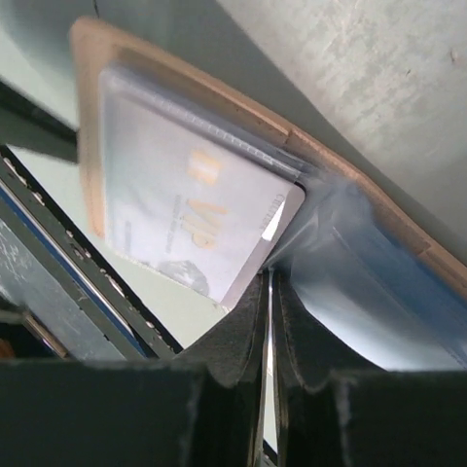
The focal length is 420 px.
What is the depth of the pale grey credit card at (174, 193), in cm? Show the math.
Real size ~ 6.0 cm
Opposite edges: (100, 149), (269, 250)
Size in the image = sqrt((269 - 100)**2 + (250 - 149)**2) = 197 px
Depth = focal length * real size / size in the image = 420 * 6.0 / 197 = 12.8 cm
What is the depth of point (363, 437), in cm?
3.0
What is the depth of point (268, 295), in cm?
12.3
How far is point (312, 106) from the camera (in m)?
0.101
